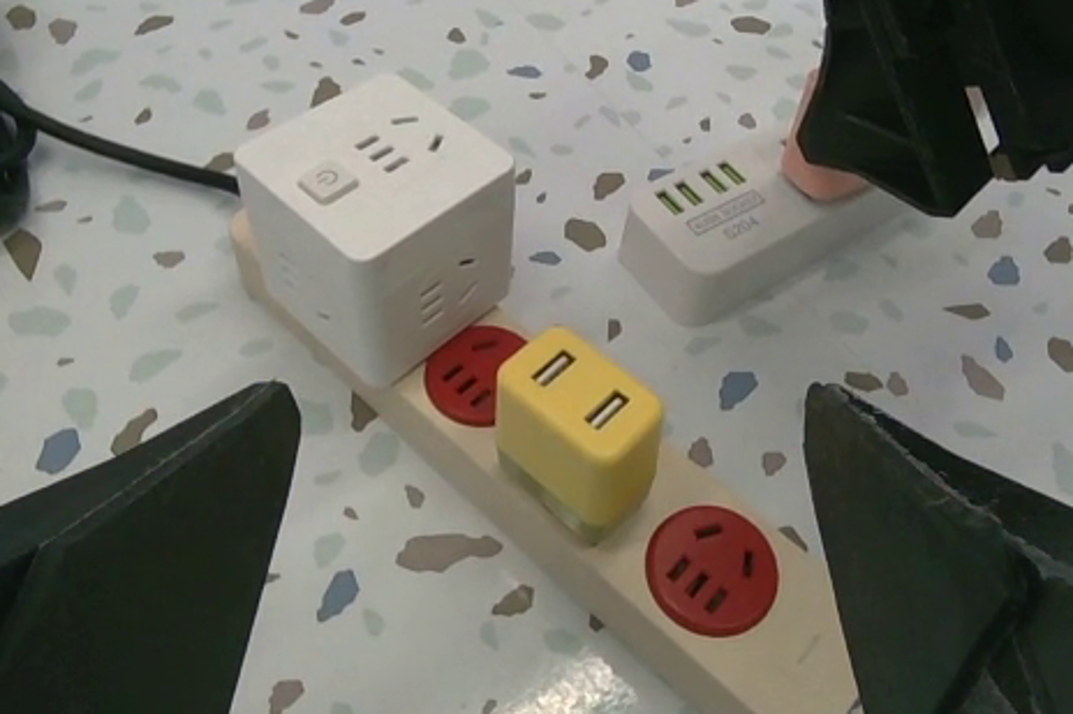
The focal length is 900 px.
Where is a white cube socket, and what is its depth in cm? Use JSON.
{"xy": [380, 202], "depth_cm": 24.2}
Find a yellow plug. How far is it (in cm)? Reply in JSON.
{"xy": [574, 419], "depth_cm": 21.8}
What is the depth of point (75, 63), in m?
0.402
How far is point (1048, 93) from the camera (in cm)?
22.6
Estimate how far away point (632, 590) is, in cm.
24.1
